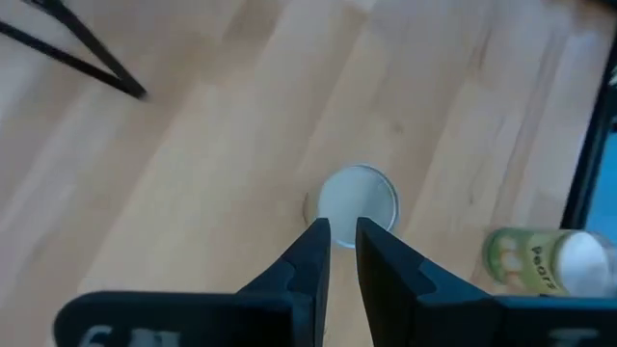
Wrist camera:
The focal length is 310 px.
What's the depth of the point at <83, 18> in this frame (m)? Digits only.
0.333

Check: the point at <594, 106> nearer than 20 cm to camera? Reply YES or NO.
NO

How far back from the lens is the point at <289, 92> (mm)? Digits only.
357

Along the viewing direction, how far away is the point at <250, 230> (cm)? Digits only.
32.8

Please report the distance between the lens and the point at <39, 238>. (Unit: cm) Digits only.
29.7

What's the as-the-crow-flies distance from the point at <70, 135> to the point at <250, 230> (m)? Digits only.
0.206

